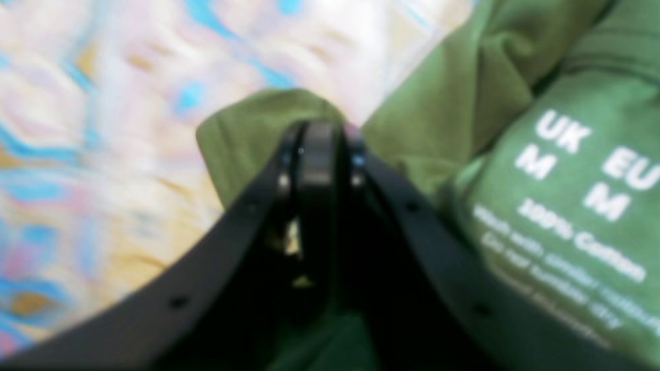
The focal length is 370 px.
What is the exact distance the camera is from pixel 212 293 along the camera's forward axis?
0.06 meters

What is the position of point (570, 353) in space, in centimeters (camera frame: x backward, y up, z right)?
(-5.0, -2.3, 3.2)

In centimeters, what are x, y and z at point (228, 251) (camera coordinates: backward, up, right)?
(-7.0, -1.3, -1.9)

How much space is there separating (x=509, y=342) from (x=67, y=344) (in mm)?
60

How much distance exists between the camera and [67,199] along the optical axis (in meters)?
0.12

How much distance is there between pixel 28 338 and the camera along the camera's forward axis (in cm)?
11.8

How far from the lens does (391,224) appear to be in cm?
8.2

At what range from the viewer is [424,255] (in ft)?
0.23

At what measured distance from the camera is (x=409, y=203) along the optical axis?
8.4 cm

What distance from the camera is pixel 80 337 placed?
0.05 m

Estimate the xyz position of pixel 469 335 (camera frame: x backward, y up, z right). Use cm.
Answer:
(-5.3, -2.1, 2.0)

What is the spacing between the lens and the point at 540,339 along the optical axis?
2.05 inches

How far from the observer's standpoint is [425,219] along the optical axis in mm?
79
